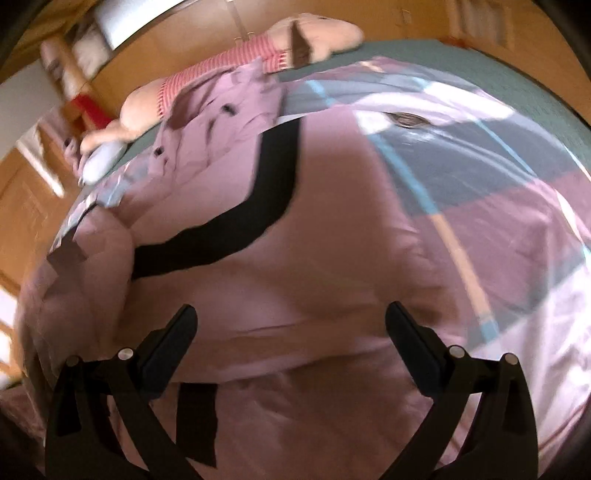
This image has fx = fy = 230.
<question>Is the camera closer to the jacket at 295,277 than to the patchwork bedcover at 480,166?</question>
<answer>Yes</answer>
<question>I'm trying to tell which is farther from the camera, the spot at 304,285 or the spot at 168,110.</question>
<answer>spot at 168,110</answer>
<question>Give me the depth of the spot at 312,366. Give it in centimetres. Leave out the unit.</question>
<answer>12.1</answer>
